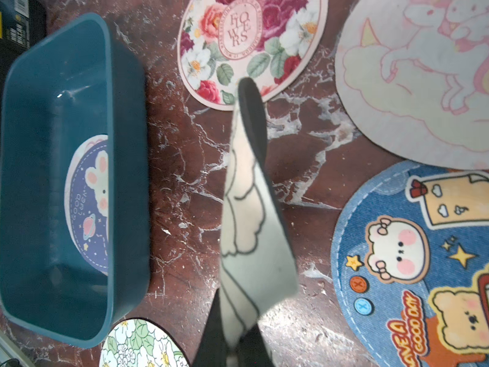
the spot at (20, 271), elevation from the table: 5.1 centimetres
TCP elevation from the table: 12.7 centimetres
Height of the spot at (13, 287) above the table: 6.0 centimetres
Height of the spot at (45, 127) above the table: 2.3 centimetres
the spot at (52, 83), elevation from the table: 2.9 centimetres
